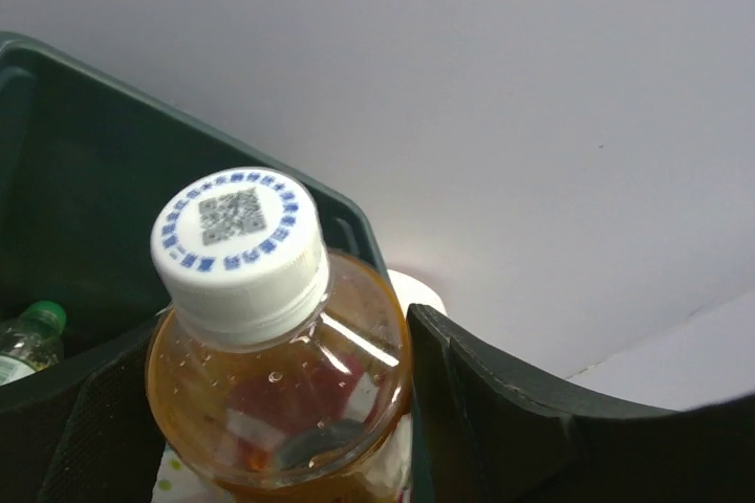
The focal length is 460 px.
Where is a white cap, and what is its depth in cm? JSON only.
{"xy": [239, 256], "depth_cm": 8.2}
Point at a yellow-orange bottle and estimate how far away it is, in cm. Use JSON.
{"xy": [280, 362], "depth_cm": 9.9}
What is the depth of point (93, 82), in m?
0.269
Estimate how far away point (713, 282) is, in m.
0.747
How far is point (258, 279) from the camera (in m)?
0.081
